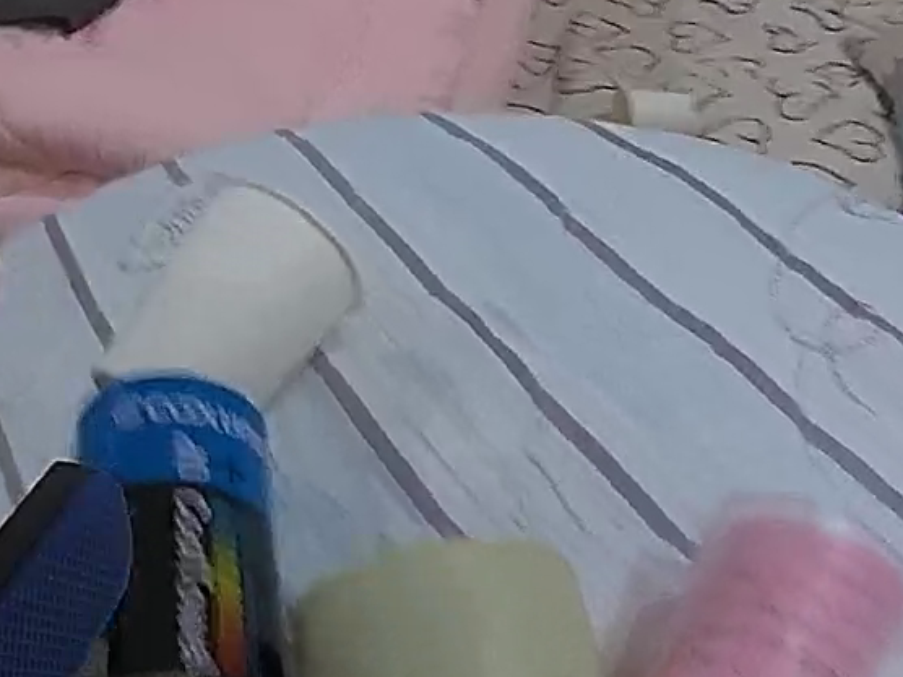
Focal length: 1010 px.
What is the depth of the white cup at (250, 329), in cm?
35.1
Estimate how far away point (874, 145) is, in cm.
120.9
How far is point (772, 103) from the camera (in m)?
1.289
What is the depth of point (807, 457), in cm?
33.0
